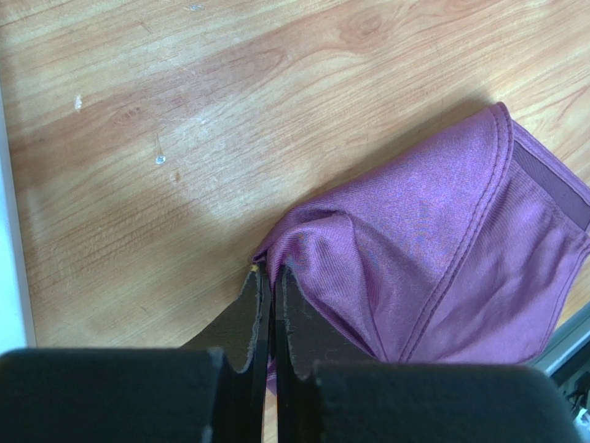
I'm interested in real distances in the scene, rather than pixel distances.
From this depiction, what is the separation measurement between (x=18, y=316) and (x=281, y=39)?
111 millimetres

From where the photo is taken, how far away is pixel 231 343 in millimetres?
77

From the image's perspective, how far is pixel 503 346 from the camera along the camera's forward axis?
0.764 feet

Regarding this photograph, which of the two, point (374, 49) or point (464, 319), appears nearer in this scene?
point (374, 49)

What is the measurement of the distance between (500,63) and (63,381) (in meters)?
0.208

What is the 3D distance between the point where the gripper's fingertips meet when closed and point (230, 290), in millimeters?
18

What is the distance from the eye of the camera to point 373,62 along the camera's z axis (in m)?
0.150

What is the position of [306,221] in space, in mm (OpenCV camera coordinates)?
(4, 0, 152)

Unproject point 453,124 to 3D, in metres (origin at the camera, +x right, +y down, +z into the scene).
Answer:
(0.071, -0.043, 0.182)

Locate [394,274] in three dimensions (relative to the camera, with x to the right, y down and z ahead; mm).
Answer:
(44, 24, 180)

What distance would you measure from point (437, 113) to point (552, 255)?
118 millimetres

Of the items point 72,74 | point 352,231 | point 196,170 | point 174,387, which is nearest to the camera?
point 174,387

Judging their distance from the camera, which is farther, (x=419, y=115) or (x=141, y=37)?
(x=419, y=115)

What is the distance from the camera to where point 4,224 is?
0.293 feet

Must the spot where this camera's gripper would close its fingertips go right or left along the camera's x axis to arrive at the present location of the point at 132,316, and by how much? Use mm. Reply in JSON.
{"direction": "left", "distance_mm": 48}

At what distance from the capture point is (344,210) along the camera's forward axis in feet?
0.518

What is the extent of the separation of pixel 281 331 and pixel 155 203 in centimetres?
6.5

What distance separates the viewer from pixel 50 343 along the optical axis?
12.3cm

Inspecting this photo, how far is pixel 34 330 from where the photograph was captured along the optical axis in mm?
112

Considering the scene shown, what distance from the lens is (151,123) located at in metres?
0.117

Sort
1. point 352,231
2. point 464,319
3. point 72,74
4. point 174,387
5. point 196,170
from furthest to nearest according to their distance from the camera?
point 464,319
point 352,231
point 196,170
point 72,74
point 174,387

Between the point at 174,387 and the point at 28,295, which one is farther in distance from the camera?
the point at 28,295

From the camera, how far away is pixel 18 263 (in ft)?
0.320

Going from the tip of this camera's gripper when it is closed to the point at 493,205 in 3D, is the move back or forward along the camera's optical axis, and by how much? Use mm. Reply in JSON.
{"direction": "forward", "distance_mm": 54}

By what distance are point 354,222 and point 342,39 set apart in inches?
2.67

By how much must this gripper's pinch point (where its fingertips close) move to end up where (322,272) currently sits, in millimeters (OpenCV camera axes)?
(19, -1, 6)
